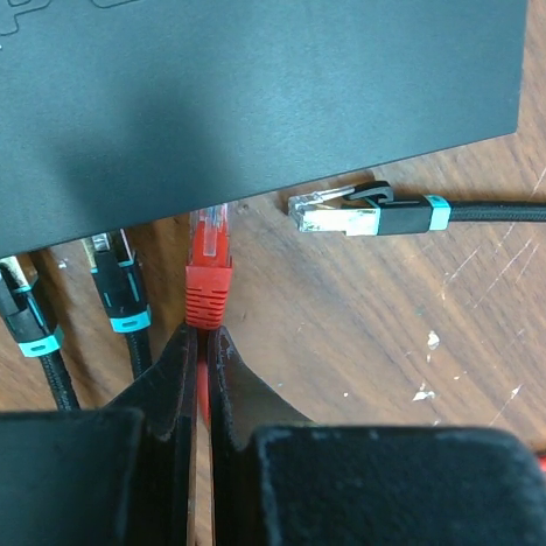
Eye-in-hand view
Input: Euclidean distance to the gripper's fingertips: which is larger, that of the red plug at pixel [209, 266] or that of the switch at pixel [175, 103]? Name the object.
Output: The switch.
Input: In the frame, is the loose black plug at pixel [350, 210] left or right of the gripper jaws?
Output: Right.
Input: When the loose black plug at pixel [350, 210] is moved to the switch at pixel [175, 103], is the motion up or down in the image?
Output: Up.
